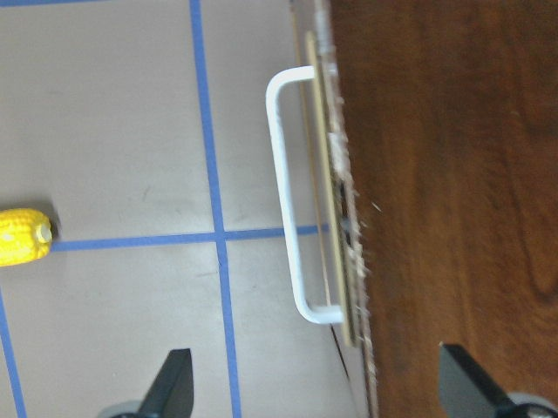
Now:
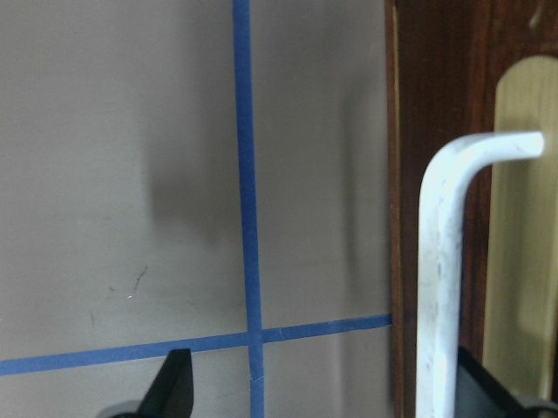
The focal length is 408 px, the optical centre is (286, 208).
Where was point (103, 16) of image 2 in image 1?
[116, 26]
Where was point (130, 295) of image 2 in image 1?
[140, 200]
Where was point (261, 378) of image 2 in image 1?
[228, 262]
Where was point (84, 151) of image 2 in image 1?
[109, 108]
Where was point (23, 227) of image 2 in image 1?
[77, 155]
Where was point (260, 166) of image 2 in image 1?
[216, 114]
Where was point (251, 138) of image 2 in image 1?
[210, 96]
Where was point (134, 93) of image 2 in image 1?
[136, 71]
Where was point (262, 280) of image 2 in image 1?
[224, 192]
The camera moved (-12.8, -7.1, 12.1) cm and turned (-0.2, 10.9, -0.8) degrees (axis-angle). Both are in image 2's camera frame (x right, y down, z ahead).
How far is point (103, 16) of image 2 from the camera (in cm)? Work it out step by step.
Same point in image 1: (116, 26)
Lens distortion: small
Corrected for the turn = (116, 26) rotated by (0.2, -10.9, 0.8) degrees = (18, 2)
Parallax in x = 18 - 103 = -85 px
Pixels from centre = 18 - 286 = -268 px
Depth = (focal length × move right - pixels from centre × move ahead) / parallax = (408 × (-12.8) - (-268) × 12.1) / (-85) = (-5222.4 - (-3242.8)) / (-85) = -1979.6 / (-85) = 23.3 cm
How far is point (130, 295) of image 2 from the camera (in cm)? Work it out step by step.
Same point in image 1: (140, 200)
Lens distortion: small
Corrected for the turn = (140, 200) rotated by (0.2, -10.9, 0.8) degrees = (45, 195)
Parallax in y = 195 - 295 = -100 px
Pixels from centre = 195 - 208 = -13 px
Depth = (focal length × move down - pixels from centre × move ahead) / parallax = (408 × (-7.1) - (-13) × 12.1) / (-100) = (-2896.8 - (-157.3)) / (-100) = -2739.5 / (-100) = 27.4 cm
